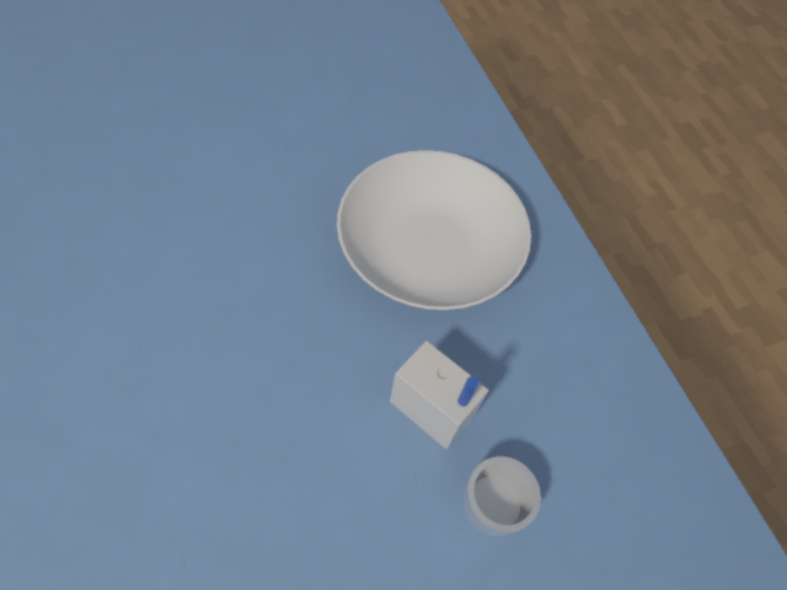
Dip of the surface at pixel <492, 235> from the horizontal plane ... 32 degrees
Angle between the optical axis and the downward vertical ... 30 degrees
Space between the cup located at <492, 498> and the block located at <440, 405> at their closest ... 3.0 centimeters
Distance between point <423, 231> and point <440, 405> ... 21.8 centimeters
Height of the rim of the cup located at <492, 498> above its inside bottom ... 3.5 centimeters
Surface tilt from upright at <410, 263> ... 90 degrees
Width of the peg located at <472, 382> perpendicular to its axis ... 0.9 centimeters
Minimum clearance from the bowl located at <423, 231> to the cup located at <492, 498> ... 13.5 centimeters
